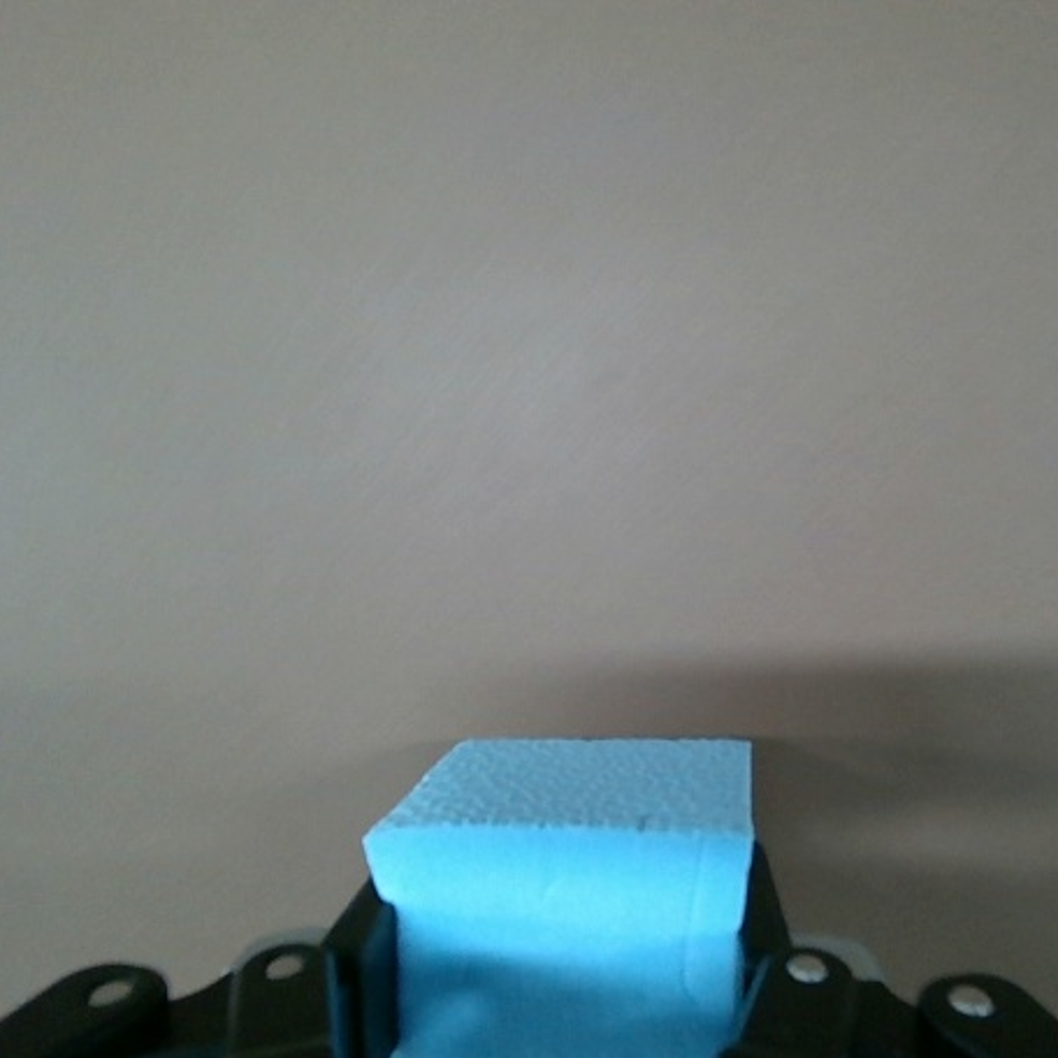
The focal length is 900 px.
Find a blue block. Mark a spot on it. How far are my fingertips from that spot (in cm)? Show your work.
Where the fingertips would meet: at (582, 887), depth ≈ 16.4 cm
Blue block: at (567, 875), depth ≈ 12.8 cm
Ahead = object depth - fingertip depth = 12.8 - 16.4 = -3.6 cm
Right of the fingertips ≈ 0.0 cm
Down from the fingertips ≈ -1.5 cm
Distance = sqrt(ahead^2 + right^2 + down^2) = sqrt((-3.6)^2 + 0.0^2 + (-1.5)^2) = 3.9 cm
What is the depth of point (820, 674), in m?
0.192
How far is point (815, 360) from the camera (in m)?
0.191
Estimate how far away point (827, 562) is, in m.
0.191
